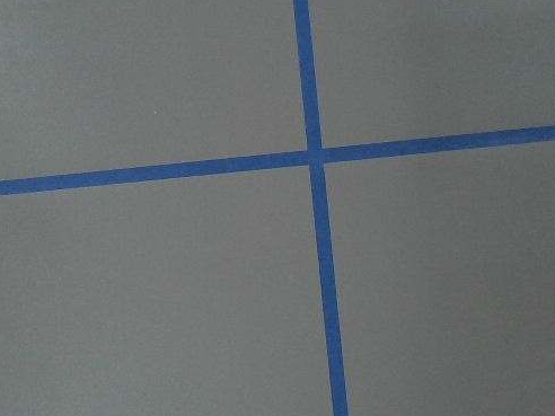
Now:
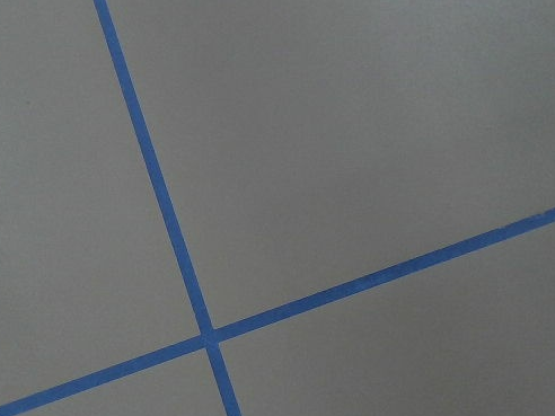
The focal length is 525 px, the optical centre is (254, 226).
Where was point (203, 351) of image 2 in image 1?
[306, 167]
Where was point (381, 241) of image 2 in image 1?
[531, 98]
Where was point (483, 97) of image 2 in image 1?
out of view
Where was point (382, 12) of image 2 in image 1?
out of view
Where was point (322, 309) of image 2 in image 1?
[445, 155]
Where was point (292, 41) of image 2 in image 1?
out of view
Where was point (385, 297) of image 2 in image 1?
[517, 158]
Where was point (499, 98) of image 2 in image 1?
out of view
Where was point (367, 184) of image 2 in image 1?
[534, 29]
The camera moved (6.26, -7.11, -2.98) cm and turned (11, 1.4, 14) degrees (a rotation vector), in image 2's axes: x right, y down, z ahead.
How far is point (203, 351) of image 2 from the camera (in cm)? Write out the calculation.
In image 1: (306, 167)
Lens distortion: small
Corrected for the turn = (306, 167) rotated by (-11, -1.4, -14) degrees = (289, 258)
Shift in y = 258 − 351 = -93 px
Pixels from centre = 258 − 226 = 32 px
Depth = (focal length × move down − pixels from centre × move ahead) ÷ shift = (525 × (-7.11) − 32 × (-2.98)) ÷ (-93) = (-3732.75 − (-95.36)) ÷ (-93) = -3637.39 ÷ (-93) = 39.1 cm
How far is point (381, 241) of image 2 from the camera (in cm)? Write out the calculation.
In image 1: (531, 98)
Lens distortion: small
Corrected for the turn = (531, 98) rotated by (-11, -1.4, -14) degrees = (480, 143)
Shift in x = 480 − 381 = 99 px
Pixels from centre = 480 − 254 = 226 px
Depth = (focal length × move right − pixels from centre × move ahead) ÷ shift = (525 × 6.26 − 226 × (-2.98)) ÷ 99 = (3286.5 − (-673.48)) ÷ 99 = 3959.98 ÷ 99 = 40.0 cm
